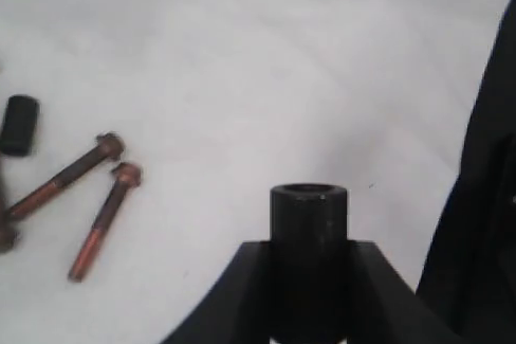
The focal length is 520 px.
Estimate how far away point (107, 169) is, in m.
0.33
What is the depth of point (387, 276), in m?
0.10
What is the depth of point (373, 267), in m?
0.10
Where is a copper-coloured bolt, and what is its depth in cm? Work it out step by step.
Position in the image: (128, 174)
Endpoints: (68, 274), (134, 164)
Size in the image = sqrt((134 - 68)^2 + (274 - 164)^2) = 128 px
Real size: about 7.2 cm
Depth = focal length * real size / size in the image = 520 * 7.2 / 128 = 29.2 cm
